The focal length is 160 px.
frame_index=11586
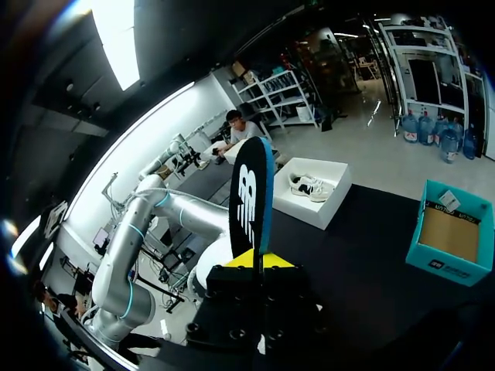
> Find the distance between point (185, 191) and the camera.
~2.00 m.
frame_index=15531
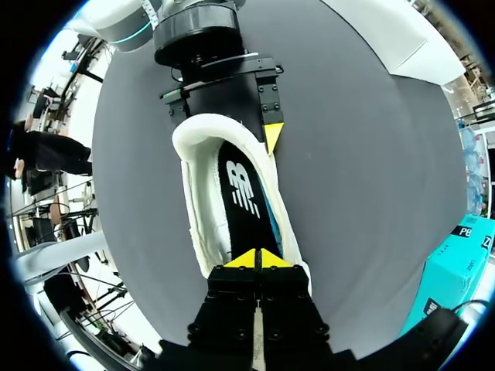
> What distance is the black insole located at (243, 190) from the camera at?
~0.15 m.
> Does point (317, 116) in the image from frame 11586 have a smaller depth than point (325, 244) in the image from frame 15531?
No.
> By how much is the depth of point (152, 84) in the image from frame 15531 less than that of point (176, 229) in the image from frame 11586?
1.17 m.
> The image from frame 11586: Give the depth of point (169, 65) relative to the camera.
~2.93 m.
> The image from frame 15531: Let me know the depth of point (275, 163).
~0.20 m.
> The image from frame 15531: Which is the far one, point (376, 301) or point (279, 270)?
Point (376, 301).
